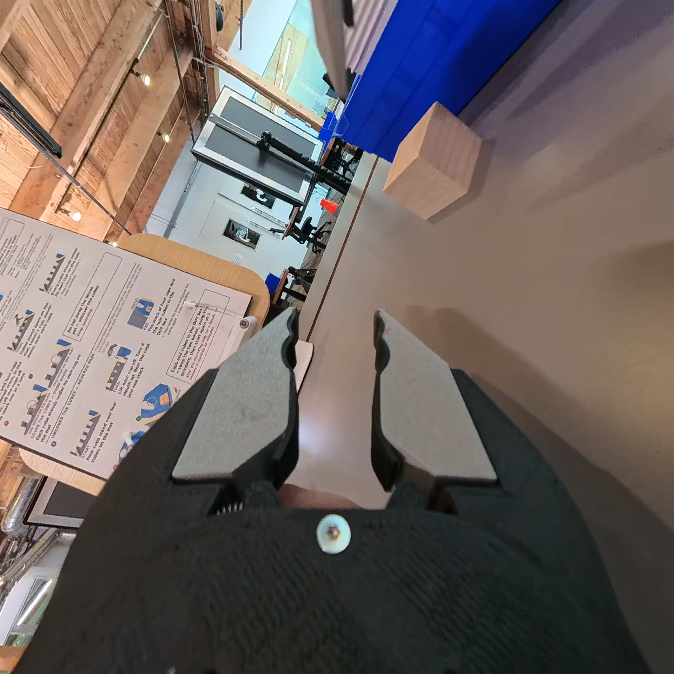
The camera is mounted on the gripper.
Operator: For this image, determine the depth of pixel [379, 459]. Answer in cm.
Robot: 7.5
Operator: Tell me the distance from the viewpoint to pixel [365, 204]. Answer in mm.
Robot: 504
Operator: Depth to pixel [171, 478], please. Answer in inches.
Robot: 2.4
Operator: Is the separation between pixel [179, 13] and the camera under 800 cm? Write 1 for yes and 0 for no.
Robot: 1
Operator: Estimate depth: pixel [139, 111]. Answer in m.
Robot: 4.443
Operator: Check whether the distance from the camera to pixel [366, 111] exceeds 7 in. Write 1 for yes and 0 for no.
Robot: 1
